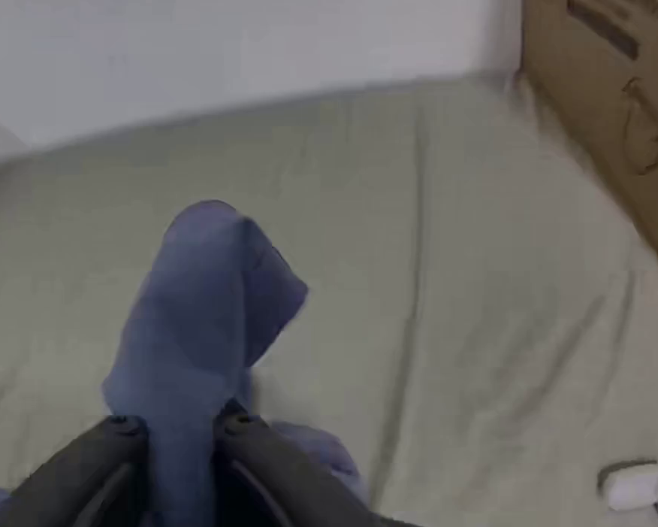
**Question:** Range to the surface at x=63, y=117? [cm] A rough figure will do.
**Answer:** about 89 cm

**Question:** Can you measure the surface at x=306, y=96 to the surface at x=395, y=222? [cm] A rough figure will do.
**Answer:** about 46 cm

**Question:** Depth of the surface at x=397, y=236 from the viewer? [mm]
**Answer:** about 598 mm

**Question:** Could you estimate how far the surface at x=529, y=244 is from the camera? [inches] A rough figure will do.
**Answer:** about 22 in

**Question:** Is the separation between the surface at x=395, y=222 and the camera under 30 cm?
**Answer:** nope

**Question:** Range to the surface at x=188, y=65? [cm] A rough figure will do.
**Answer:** about 84 cm

